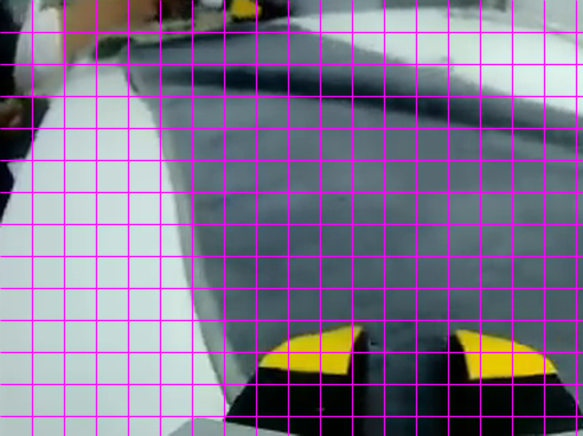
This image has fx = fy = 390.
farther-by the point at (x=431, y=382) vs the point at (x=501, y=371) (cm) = 3.4
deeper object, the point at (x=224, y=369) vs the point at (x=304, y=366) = point at (x=224, y=369)
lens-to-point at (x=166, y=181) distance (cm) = 24.2
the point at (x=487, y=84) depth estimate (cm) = 35.0
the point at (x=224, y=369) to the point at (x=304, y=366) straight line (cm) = 4.7
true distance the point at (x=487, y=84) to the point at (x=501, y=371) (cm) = 35.5
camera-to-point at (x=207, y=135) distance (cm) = 28.6
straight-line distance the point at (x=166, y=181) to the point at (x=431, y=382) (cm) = 19.1
